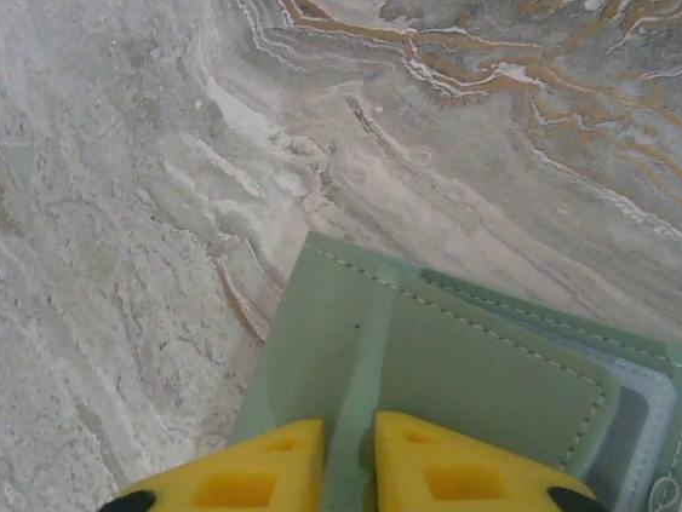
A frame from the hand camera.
Is it the spot at (195, 504) or the card holder at pixel (441, 357) that's closer to the camera? Tell me briefly.
That's the spot at (195, 504).
Is it the spot at (108, 128) or the spot at (396, 265) that's closer to the camera? Tell me briefly.
That's the spot at (396, 265).
Is it the spot at (594, 195) or the spot at (240, 219) that's closer to the camera? Tell me briefly.
That's the spot at (594, 195).
What is the depth value of the spot at (162, 103)? Tell me briefly.
Looks like 139mm.
the camera and the spot at (49, 347) more than 60mm apart?
yes
